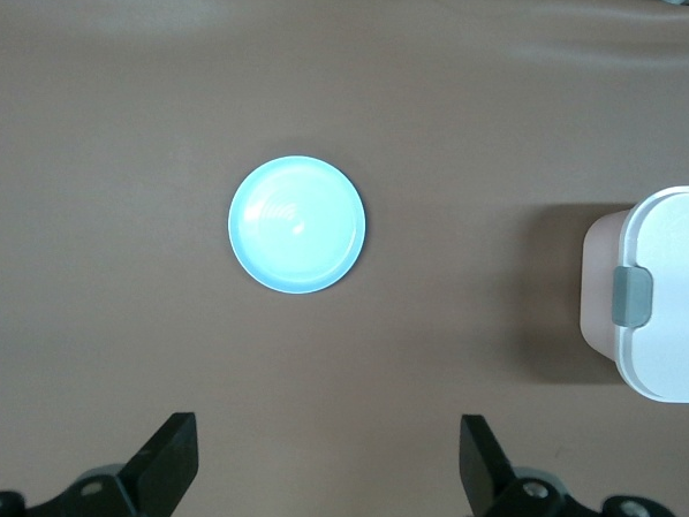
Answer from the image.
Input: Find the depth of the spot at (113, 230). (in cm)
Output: 62.9
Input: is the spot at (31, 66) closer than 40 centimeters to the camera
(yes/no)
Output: no
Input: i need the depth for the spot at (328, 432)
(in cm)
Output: 63.7
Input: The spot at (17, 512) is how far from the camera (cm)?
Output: 9.8
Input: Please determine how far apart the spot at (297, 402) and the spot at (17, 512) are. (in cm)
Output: 55.9
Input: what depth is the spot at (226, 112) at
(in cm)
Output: 62.0
